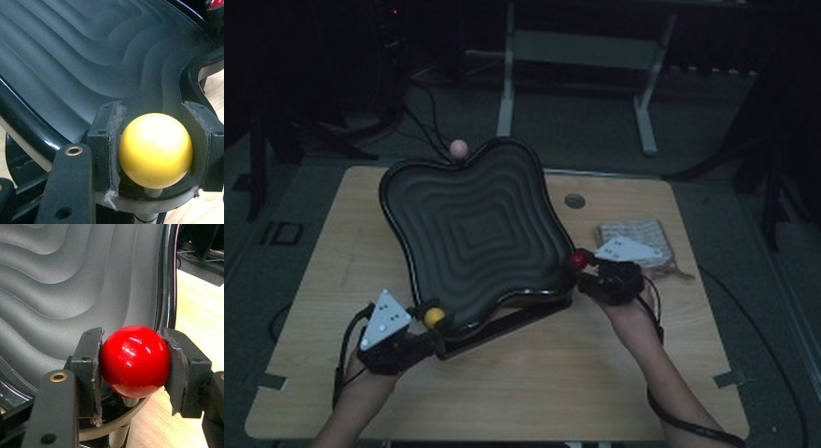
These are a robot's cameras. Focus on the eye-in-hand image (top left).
- Distance of the surface at (217,114) from the lens? (Unit: cm)
- Looks like 29.9 cm.
- Please tell me whether the surface at (216,178) or the surface at (219,10) is farther from the camera.
- The surface at (219,10) is further.
- Estimate depth: the surface at (105,118). (Unit: cm)
- Close to 8.6 cm.
- The surface at (223,173) — depth? (Unit: cm)
- 7.0 cm, roughly.
